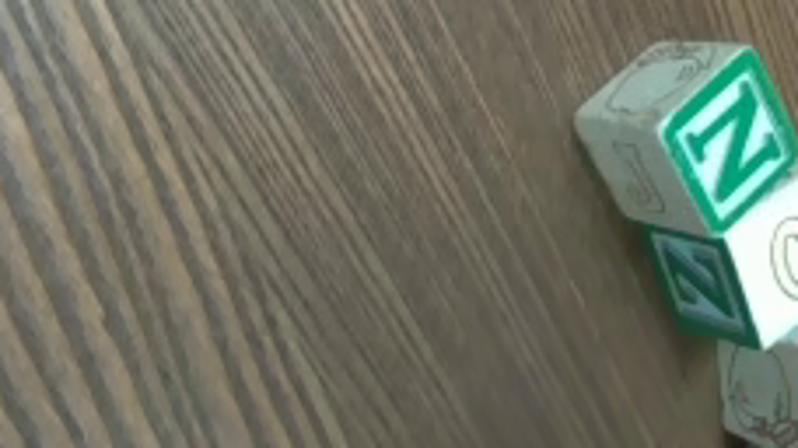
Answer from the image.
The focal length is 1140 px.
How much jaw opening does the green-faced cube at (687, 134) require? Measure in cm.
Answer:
The real-world width of the green-faced cube at (687, 134) is close to 3.9 cm.
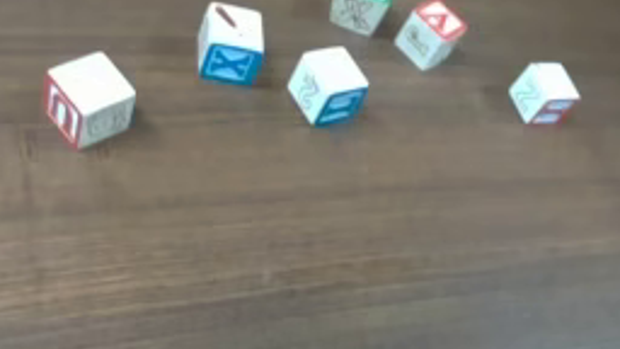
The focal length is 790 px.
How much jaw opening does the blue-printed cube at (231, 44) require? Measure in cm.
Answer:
The real-world width of the blue-printed cube at (231, 44) is close to 3.4 cm.
